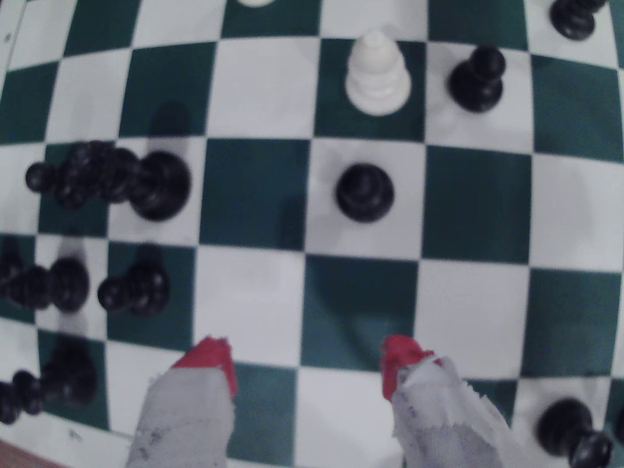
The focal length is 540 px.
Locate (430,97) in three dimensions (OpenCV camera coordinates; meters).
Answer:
(0.039, -0.046, 0.170)

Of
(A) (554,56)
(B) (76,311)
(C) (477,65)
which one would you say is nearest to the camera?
(C) (477,65)

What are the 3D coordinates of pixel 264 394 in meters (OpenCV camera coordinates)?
(-0.016, 0.054, 0.174)

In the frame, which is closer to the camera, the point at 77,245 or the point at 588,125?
the point at 588,125

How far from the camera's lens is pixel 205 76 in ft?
0.597

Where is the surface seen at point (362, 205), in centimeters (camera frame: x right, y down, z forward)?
(1.5, -0.8, 15.7)

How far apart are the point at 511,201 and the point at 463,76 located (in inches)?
1.74

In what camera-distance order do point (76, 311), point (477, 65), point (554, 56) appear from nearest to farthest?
point (477, 65)
point (554, 56)
point (76, 311)

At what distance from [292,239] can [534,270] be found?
81 mm

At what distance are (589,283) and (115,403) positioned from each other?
0.585 feet

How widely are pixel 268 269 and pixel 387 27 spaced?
93mm

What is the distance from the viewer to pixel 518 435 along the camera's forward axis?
0.528ft

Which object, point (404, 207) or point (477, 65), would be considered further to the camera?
point (404, 207)

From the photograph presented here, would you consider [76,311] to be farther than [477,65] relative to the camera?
Yes

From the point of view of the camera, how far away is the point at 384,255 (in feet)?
0.560

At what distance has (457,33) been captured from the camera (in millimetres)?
169

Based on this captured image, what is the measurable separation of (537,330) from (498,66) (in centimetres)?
8.6

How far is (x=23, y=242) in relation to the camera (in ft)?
0.630

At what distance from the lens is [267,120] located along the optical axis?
0.178m

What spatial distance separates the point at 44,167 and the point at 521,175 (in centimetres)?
16.2

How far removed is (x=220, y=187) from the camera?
0.179 metres

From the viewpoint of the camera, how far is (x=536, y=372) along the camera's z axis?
16.1 cm

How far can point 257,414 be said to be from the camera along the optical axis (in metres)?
0.174
